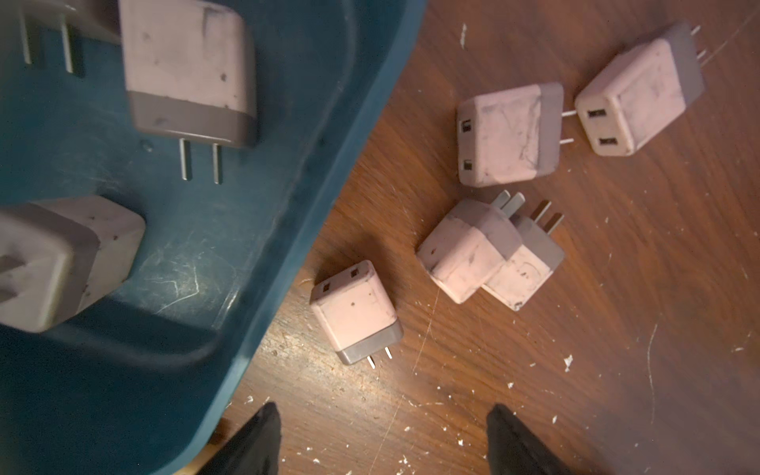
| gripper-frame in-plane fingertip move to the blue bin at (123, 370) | 0.145 m to the left; 0.037 m down |
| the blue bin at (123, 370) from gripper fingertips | 0.155 m |
